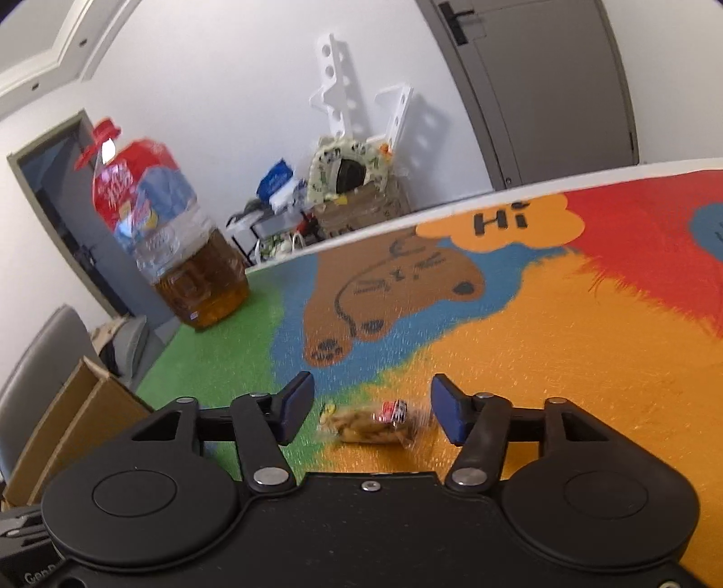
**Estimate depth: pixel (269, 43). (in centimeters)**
Pixel (269, 43) sits about 134.3 cm away.

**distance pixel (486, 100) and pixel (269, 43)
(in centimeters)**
I get 115.5 cm.

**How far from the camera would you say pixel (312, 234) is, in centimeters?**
I'd say 190.7 cm.

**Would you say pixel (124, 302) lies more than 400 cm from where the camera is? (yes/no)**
no

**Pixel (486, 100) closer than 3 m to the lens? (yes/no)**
yes

